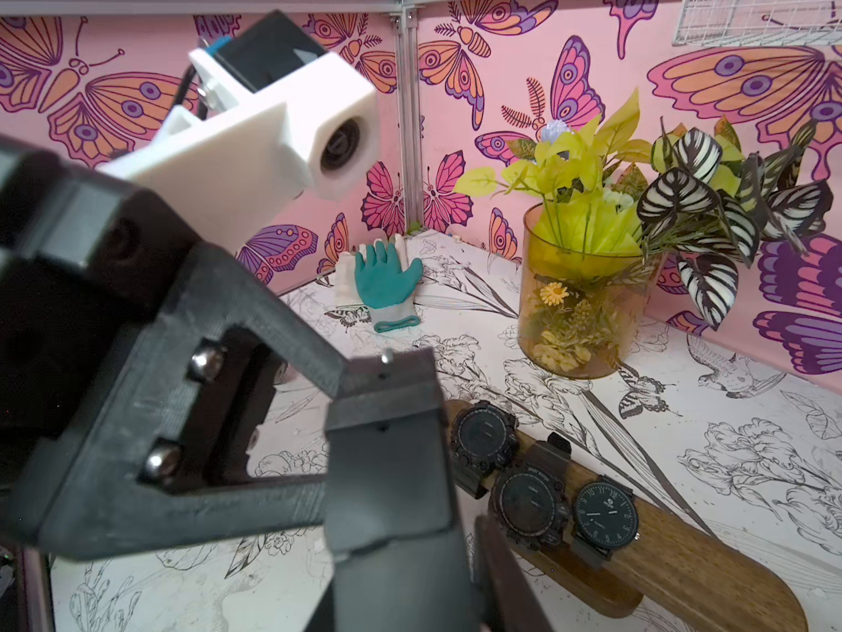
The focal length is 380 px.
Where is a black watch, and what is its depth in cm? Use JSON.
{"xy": [529, 503], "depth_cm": 25.8}
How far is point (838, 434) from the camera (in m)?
0.40
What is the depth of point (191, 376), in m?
0.09
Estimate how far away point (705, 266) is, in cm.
33.0
